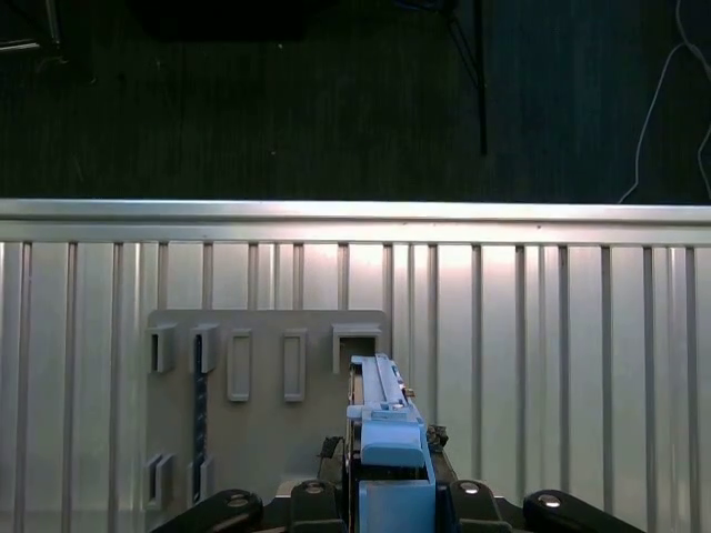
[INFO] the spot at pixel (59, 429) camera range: 38 cm
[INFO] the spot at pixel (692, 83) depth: 126 cm
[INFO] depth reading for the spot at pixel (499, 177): 122 cm
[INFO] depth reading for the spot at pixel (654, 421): 39 cm
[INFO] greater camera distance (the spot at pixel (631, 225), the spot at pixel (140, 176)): the spot at pixel (140, 176)
